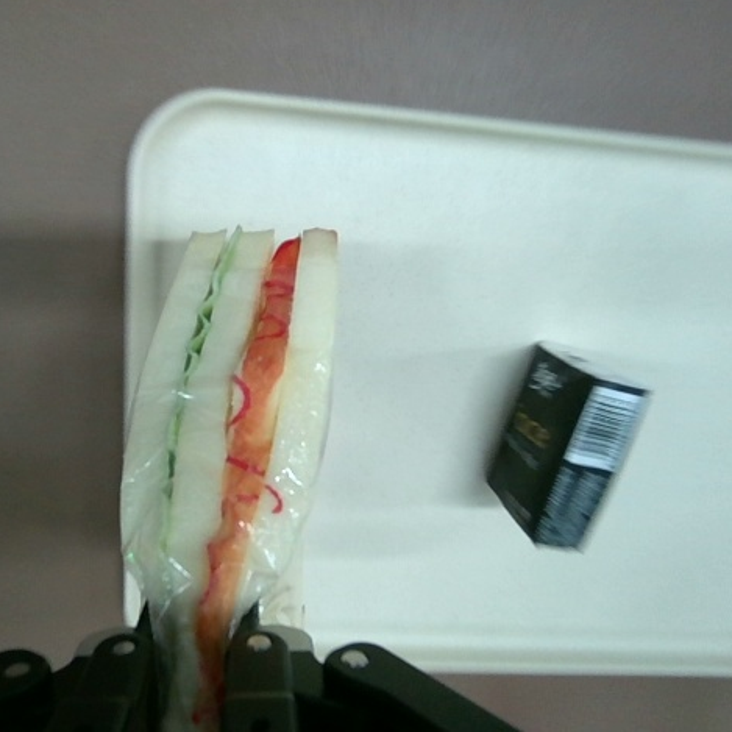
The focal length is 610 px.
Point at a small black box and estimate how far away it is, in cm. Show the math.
Location: (564, 442)
Edge pixels: (526, 533), (592, 373)
Size in pixels = sqrt((592 - 526)^2 + (533 - 373)^2) = 173 px
Physical size ≈ 7.2 cm
Distance from the camera = focal length * physical size / size in pixels = 610 * 7.2 / 173 = 25.4 cm
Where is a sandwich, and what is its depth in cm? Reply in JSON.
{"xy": [228, 469], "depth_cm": 13.7}
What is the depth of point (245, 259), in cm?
17.9
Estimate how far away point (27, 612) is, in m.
0.305
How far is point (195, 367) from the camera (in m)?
0.152
